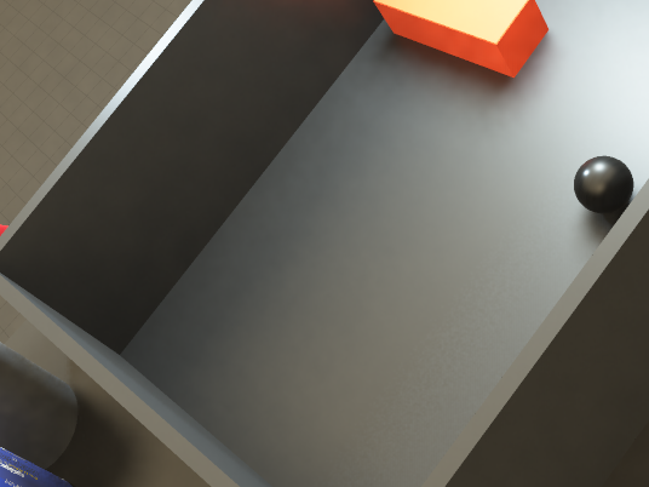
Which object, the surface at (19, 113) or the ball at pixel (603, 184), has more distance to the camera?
The surface at (19, 113)

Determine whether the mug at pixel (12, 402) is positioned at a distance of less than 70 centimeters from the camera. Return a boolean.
False

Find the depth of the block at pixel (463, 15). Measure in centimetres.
About 90.7 centimeters

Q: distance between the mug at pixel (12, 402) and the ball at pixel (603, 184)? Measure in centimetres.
About 46.5 centimeters

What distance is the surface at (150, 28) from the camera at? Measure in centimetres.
About 219.3 centimeters

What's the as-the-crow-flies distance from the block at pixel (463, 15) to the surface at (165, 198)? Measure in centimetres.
About 27.3 centimeters

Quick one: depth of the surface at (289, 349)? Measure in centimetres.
About 88.6 centimeters

